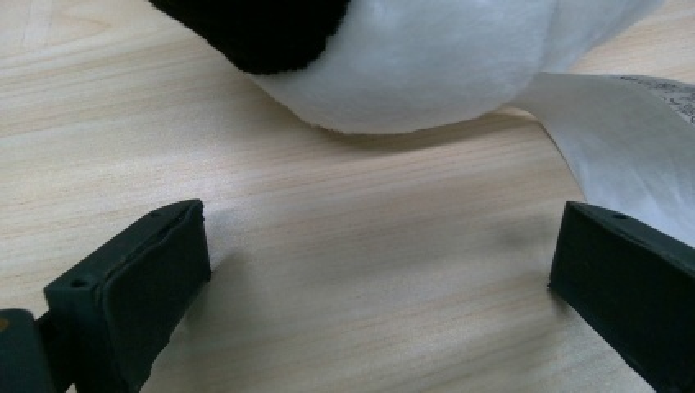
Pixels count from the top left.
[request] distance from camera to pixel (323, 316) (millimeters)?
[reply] 93 millimeters
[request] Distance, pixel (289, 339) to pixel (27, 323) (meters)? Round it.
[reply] 0.05 meters
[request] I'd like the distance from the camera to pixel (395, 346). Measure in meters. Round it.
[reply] 0.09 meters
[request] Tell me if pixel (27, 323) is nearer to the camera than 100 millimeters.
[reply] yep
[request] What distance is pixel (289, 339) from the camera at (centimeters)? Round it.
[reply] 9 centimeters
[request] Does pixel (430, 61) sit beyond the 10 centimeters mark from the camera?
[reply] nope
